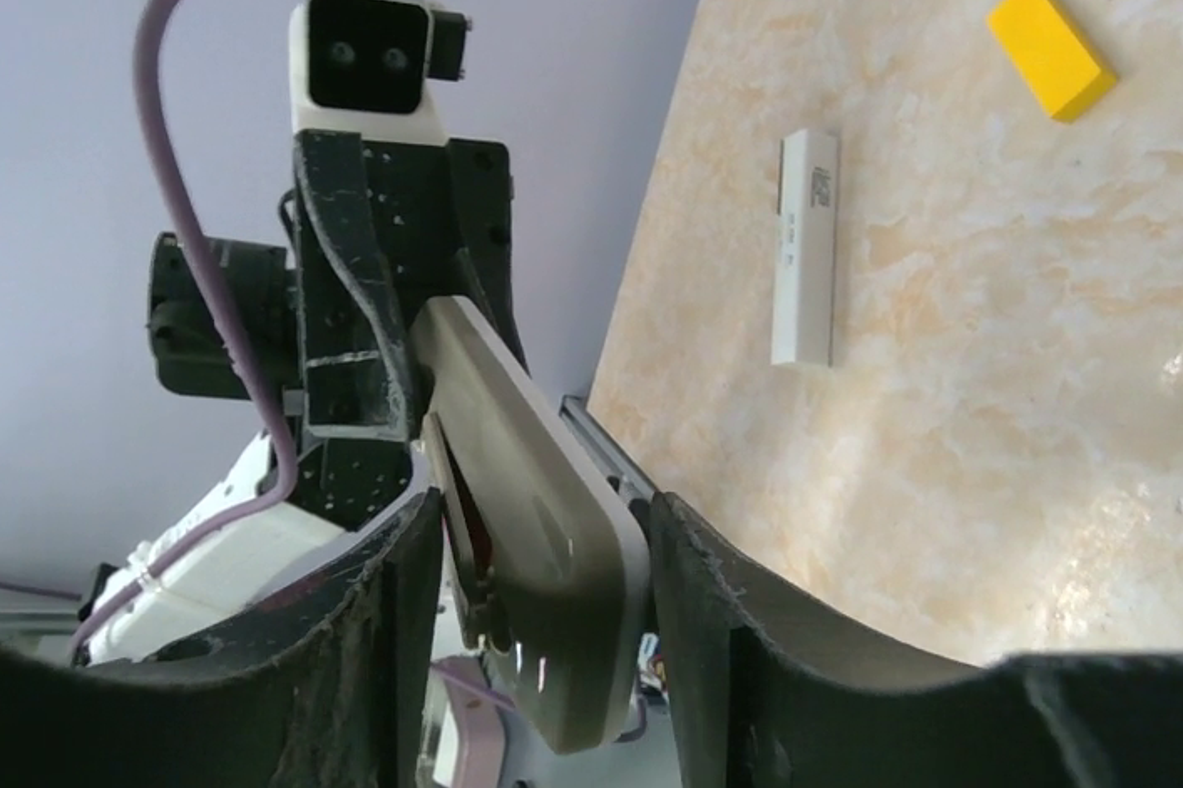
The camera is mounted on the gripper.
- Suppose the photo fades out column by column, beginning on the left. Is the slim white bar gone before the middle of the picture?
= no
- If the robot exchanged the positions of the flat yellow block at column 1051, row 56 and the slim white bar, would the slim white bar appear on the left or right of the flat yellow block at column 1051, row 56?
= right
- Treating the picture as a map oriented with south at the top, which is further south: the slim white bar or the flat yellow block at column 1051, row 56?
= the flat yellow block
